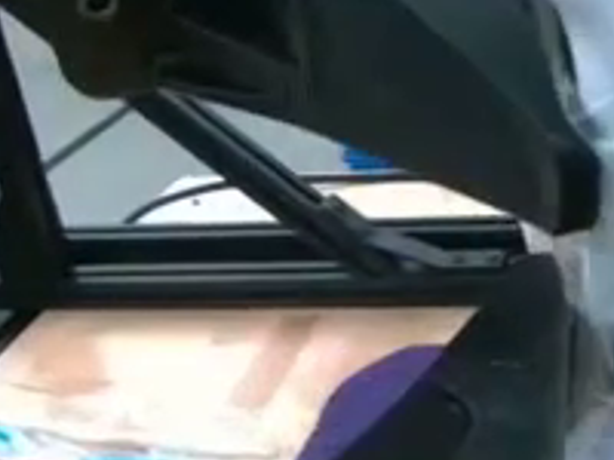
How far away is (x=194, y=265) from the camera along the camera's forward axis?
2.097 ft

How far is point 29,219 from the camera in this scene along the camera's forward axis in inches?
25.04

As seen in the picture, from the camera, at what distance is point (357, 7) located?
0.286ft

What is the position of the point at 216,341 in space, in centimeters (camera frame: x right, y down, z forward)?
(-4.7, 6.1, 58.7)

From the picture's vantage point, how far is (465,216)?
0.615m

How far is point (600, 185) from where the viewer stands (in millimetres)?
78

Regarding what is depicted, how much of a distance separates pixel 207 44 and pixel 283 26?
1.7cm

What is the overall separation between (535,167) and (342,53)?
0.96 inches

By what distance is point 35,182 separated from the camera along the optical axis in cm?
62.9

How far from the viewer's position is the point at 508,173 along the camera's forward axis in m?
0.080

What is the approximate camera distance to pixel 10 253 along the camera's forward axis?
64.3cm

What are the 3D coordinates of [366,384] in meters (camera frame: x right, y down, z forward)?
(0.032, 0.077, 0.515)

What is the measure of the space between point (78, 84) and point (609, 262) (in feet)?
0.249

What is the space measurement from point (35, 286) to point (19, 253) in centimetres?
2.4

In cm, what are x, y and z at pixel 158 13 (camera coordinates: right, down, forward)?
(-1.8, -2.7, 12.7)

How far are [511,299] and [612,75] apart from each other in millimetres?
25

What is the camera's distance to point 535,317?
0.087 meters
